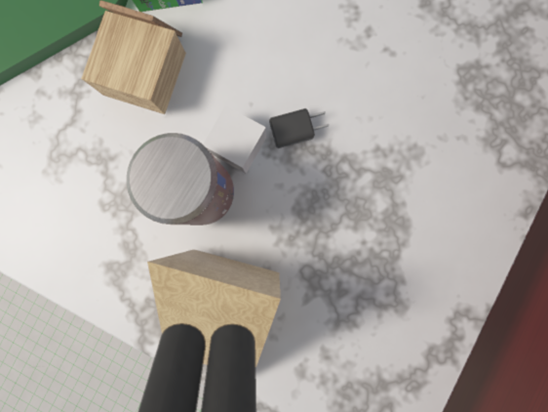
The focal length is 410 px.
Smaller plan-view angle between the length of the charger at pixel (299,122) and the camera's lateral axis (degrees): 15 deg
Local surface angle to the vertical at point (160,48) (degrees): 90 deg
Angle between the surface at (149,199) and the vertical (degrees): 90 deg
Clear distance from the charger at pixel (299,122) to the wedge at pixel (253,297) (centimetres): 12 cm
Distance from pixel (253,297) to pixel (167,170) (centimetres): 11 cm
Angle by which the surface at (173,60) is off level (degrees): 90 deg
